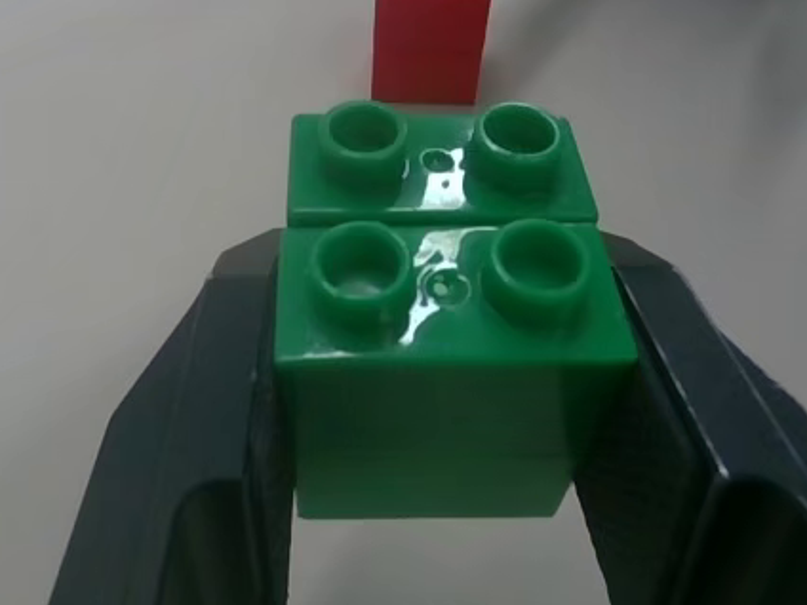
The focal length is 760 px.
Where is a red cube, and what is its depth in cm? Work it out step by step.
Location: (429, 14)
Opposite edges: (375, 16), (487, 21)
Size in the image = sqrt((487 - 375)**2 + (21 - 16)**2) = 112 px
Real size ~ 3.1 cm
Depth = focal length * real size / size in the image = 760 * 3.1 / 112 = 21.0 cm
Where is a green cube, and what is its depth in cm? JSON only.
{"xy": [436, 362], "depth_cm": 6.7}
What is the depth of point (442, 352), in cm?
6.7
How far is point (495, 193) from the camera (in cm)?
8.2
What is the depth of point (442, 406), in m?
0.072
